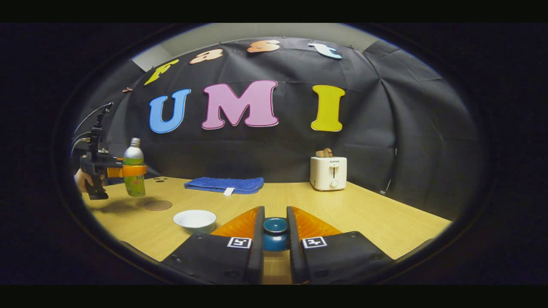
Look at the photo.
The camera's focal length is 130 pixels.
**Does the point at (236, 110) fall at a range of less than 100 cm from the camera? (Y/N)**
Y.

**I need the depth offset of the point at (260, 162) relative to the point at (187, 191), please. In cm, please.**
~19 cm.

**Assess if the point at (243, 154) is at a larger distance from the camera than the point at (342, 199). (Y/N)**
Y.

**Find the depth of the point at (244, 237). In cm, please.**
~8 cm.

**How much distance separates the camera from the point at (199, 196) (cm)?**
~39 cm.

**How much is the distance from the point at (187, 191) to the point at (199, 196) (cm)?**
~8 cm.

